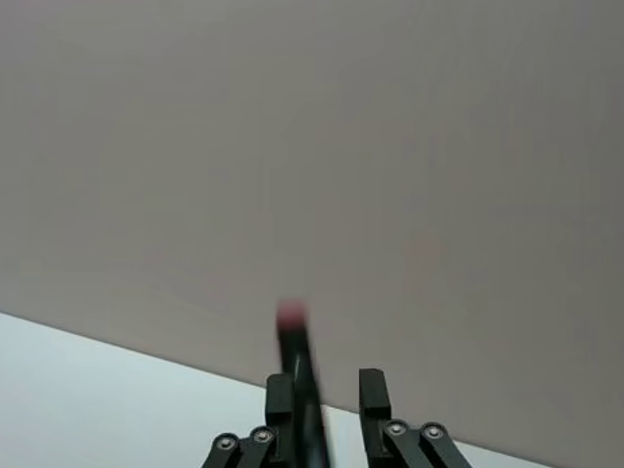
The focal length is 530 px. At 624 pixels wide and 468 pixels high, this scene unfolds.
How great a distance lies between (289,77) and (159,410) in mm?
307

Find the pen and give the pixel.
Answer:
[300, 374]

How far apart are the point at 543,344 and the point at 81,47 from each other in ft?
1.614

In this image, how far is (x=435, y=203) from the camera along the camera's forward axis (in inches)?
16.36

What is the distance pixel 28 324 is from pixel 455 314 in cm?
47.5

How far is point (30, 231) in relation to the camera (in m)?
0.589

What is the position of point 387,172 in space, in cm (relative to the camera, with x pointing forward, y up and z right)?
(42.5, 4.9, 6.1)

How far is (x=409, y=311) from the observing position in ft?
1.454

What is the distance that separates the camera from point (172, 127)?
0.491m

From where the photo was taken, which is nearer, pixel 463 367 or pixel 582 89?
pixel 582 89

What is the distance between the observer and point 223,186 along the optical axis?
485 millimetres

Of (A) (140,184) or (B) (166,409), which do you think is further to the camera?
(A) (140,184)

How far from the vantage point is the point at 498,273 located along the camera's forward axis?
40.8 centimetres

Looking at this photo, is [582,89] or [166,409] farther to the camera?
[166,409]

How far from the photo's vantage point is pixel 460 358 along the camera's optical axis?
0.435 metres

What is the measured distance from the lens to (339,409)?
48.2cm

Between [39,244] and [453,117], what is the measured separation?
0.462 metres

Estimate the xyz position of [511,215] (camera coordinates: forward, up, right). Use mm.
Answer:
(395, 14, 149)
